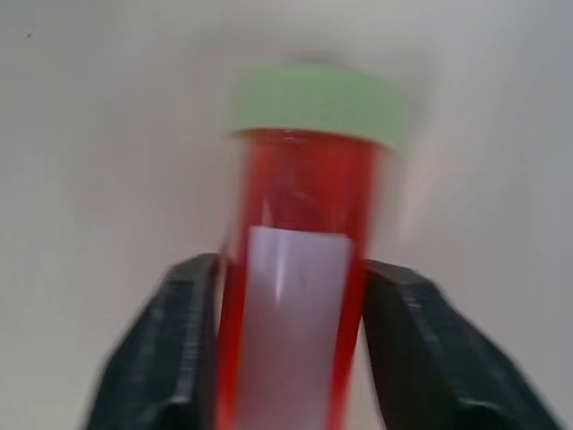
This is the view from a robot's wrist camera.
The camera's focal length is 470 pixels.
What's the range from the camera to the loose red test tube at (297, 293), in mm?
Close to 88 mm.

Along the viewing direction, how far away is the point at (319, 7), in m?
Around 0.113 m.

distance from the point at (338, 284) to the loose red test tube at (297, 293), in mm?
Straight line: 8 mm.

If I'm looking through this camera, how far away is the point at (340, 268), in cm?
Somewhere near 8.9 cm.

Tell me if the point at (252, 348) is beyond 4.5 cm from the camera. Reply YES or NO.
YES

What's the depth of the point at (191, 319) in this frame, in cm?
Maybe 6.9 cm.

